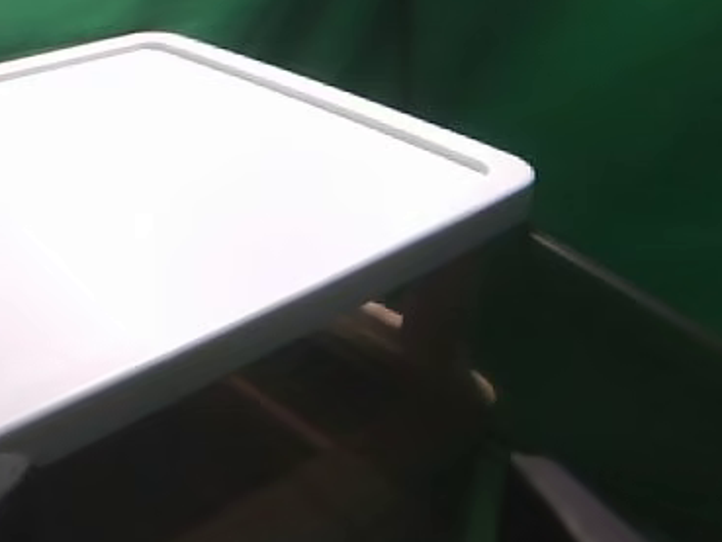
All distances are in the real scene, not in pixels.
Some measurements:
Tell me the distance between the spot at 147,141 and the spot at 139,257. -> approx 10.3 centimetres
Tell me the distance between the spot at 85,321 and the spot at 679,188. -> approx 48.8 centimetres
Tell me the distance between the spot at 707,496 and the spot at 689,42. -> approx 27.6 centimetres
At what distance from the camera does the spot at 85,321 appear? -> Roughly 26.9 centimetres from the viewpoint.
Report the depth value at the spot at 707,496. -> Approximately 59.1 centimetres.
